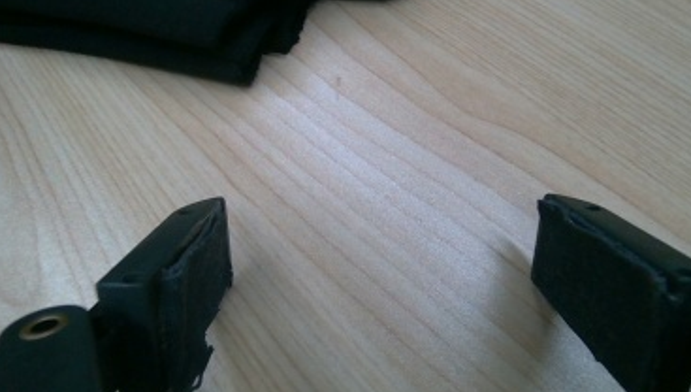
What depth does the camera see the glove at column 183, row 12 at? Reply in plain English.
In camera coordinates, the glove at column 183, row 12 has a depth of 12.2 centimeters.

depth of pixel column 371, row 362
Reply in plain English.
The distance from the camera to pixel column 371, row 362 is 9.4 centimeters.

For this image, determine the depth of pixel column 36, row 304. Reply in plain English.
In this image, the depth of pixel column 36, row 304 is roughly 10.0 centimeters.

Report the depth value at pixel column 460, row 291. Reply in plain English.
Relative to the camera, pixel column 460, row 291 sits at a depth of 10.2 centimeters.

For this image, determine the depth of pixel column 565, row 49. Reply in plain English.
From where the picture was taken, pixel column 565, row 49 is about 14.0 centimeters away.

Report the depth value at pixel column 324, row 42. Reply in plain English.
The z-distance from the camera to pixel column 324, row 42 is 14.2 centimeters.

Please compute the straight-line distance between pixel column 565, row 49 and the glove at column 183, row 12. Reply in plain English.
The distance from pixel column 565, row 49 to the glove at column 183, row 12 is 12.6 centimeters.

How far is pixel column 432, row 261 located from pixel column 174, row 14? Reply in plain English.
The straight-line distance between pixel column 432, row 261 and pixel column 174, row 14 is 10.5 centimeters.

